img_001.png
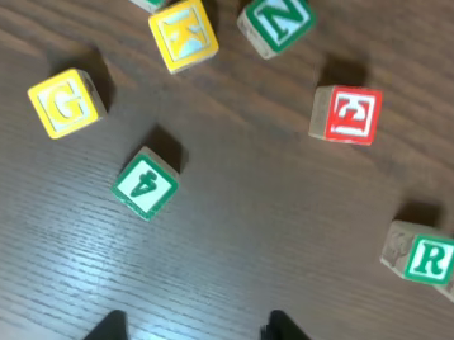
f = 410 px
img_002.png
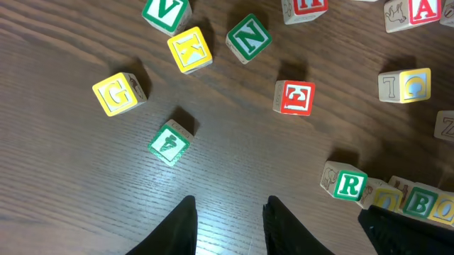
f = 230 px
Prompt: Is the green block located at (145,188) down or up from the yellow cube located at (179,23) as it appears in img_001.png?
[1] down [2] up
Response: [1] down

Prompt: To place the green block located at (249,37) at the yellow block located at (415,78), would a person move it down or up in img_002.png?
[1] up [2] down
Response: [2] down

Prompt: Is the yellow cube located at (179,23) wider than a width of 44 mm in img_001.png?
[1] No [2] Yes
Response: [1] No

